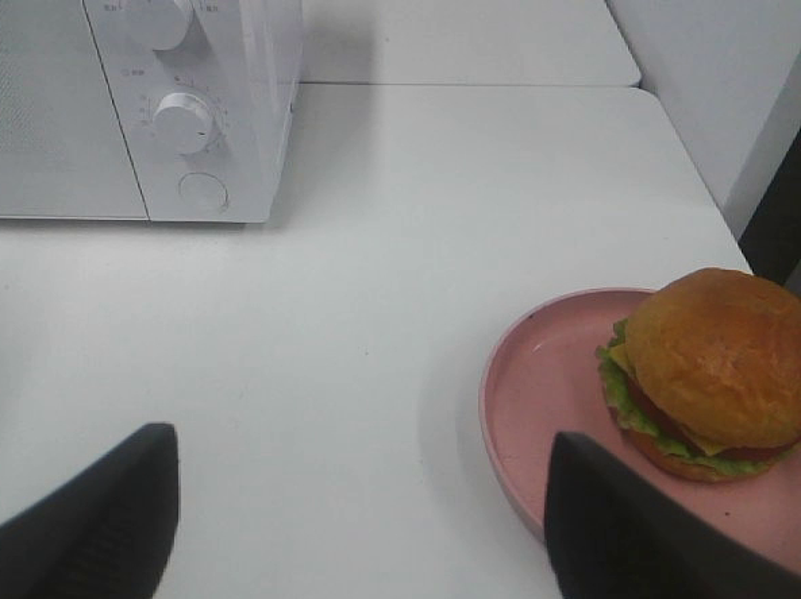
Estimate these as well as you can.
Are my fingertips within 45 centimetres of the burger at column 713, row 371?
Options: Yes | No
Yes
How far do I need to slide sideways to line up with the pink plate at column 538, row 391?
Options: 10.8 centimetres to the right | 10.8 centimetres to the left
10.8 centimetres to the right
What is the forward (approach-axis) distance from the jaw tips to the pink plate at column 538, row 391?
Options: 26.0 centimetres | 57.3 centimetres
26.0 centimetres
